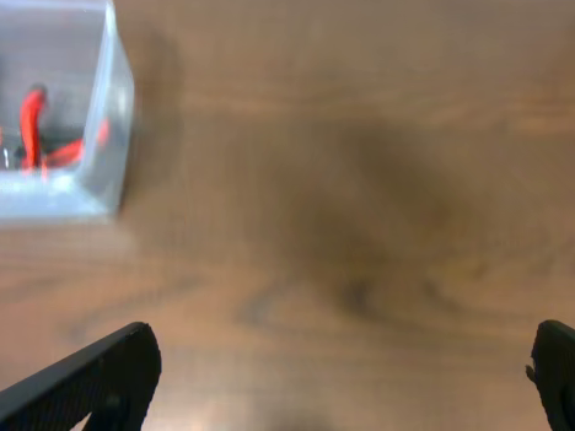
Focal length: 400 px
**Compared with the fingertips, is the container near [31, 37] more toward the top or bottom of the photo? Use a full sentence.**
The container near [31, 37] is closer to the top edge than the fingertips.

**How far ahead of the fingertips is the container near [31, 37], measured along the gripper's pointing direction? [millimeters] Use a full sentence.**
Moving straight along its axis, the tool tip reaches the level of the container after 329 millimetres.

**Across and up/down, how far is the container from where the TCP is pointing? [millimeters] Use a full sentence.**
Centering the claw on the container means moving it 290 millimetres left and 63 millimetres up.

